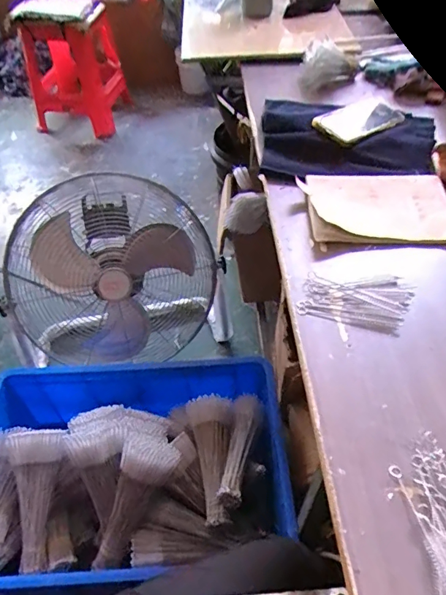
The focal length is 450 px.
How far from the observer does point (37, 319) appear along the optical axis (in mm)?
1096

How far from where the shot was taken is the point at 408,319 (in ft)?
1.67

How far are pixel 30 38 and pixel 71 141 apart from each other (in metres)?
0.38

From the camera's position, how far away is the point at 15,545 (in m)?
0.83

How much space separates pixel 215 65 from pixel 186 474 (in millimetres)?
999

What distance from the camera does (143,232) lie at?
39.39 inches

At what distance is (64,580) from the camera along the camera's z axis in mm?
741

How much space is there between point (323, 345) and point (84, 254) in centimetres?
75.5

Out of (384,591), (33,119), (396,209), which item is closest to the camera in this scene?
(384,591)

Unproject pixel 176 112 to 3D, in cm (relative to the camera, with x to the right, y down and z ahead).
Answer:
(-18.1, -71.2, 171.8)

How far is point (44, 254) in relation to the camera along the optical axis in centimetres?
103.1

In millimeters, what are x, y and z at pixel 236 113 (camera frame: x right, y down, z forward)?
(34, -454, 1100)

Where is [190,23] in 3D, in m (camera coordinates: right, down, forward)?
(-0.080, -0.670, 1.090)

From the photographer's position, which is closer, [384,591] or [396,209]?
[384,591]

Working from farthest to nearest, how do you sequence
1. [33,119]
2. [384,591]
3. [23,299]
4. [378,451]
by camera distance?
1. [33,119]
2. [23,299]
3. [378,451]
4. [384,591]

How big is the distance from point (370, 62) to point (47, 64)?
124.7 cm

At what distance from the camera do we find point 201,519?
808 millimetres

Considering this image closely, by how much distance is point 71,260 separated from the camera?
1073 millimetres

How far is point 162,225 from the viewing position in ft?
3.33

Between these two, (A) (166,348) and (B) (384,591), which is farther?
(A) (166,348)

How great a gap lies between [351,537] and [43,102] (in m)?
1.88

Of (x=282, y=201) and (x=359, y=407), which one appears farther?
(x=282, y=201)

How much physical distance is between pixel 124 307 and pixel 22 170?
0.90 metres
